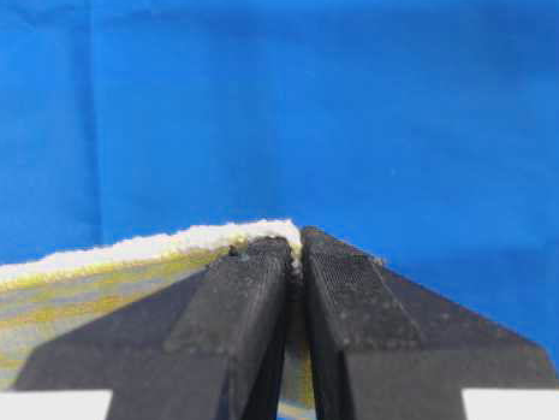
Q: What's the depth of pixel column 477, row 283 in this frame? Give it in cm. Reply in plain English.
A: The depth is 31.2 centimeters.
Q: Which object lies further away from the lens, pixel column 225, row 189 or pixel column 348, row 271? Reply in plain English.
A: Pixel column 225, row 189 is further away.
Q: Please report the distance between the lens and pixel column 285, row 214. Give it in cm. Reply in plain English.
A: I'd estimate 32.4 centimeters.
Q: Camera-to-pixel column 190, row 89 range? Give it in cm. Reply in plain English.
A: Estimated at 35.3 centimeters.
